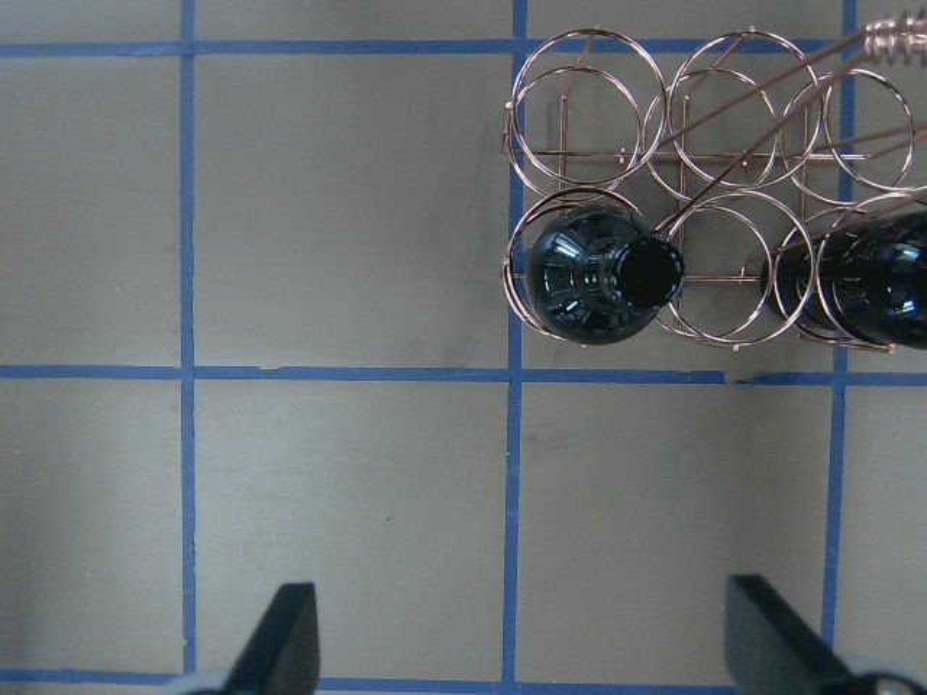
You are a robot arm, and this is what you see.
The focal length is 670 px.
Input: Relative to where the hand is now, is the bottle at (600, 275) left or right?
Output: Right, that's it.
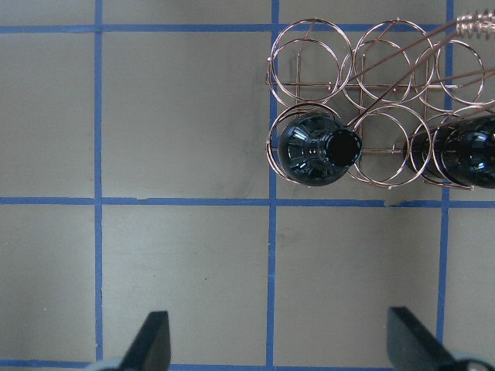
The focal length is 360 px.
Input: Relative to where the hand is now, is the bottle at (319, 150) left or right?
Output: Right, that's it.
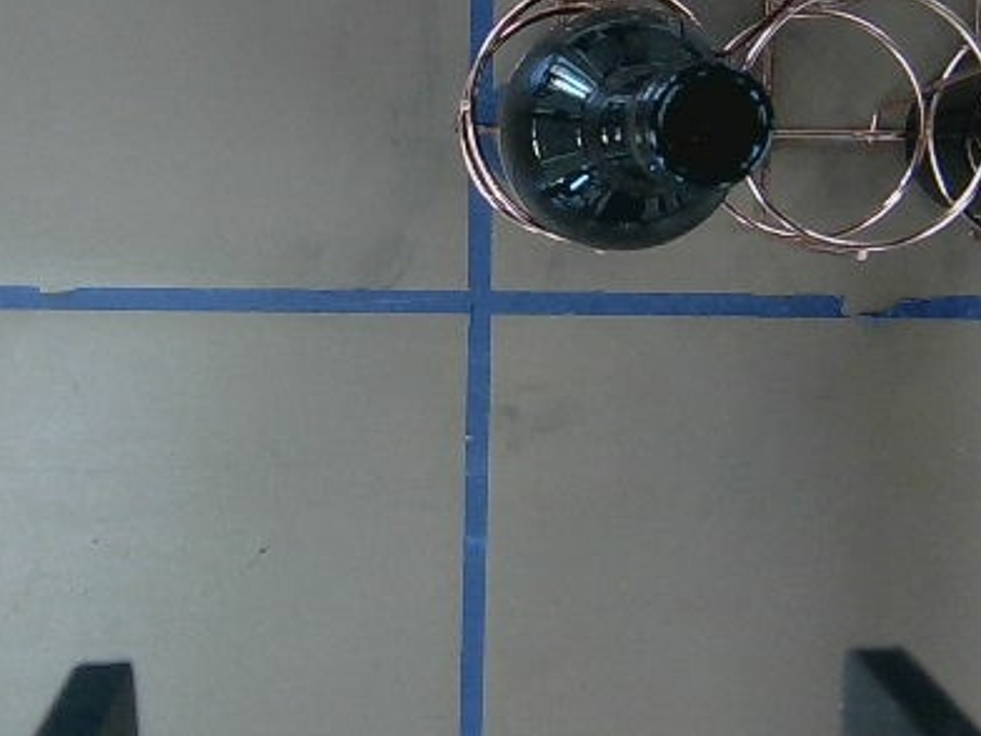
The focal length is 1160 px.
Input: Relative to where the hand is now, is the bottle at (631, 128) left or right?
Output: Right, that's it.
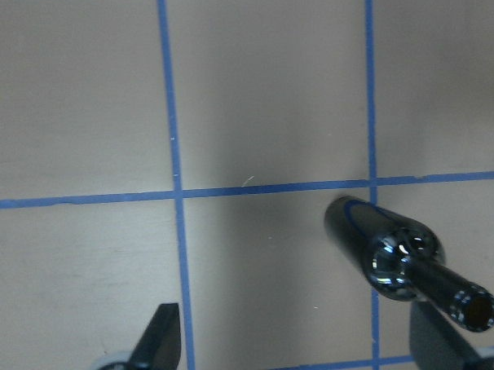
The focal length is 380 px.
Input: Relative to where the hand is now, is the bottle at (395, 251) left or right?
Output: Right, that's it.
